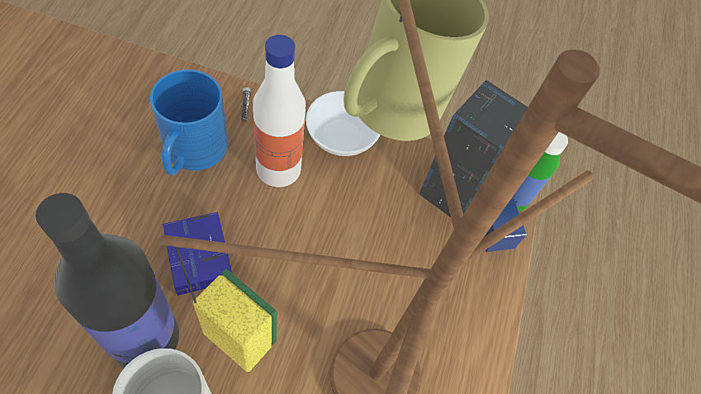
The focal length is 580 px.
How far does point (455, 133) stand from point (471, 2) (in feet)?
0.779

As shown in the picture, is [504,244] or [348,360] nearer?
[348,360]

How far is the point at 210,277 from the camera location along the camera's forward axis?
67.4 cm

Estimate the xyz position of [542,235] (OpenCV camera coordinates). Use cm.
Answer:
(55.7, 11.3, 169.4)

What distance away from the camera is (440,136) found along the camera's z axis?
36.2 centimetres

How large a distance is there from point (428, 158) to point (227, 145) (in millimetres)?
278

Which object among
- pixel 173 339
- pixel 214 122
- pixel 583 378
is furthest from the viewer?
pixel 583 378

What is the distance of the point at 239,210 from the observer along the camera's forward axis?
75.0 centimetres

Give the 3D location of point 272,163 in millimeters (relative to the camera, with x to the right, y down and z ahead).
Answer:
(-97, -42, 724)

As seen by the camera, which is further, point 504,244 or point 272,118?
point 504,244

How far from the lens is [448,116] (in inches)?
73.77

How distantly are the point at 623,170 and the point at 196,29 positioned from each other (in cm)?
145.8

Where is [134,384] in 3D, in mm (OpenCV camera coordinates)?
(-217, 189, 592)

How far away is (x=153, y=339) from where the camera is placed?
576 mm

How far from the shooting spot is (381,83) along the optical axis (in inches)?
17.25

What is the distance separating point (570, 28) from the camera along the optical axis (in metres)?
2.142

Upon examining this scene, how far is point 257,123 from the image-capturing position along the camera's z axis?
26.47 inches

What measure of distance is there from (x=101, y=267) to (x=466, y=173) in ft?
1.367

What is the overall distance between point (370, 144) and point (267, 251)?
418 mm

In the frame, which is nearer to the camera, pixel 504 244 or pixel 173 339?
pixel 173 339

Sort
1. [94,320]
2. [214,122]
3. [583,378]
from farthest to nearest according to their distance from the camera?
1. [583,378]
2. [214,122]
3. [94,320]

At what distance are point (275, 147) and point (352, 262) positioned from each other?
33.2cm

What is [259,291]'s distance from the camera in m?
0.700
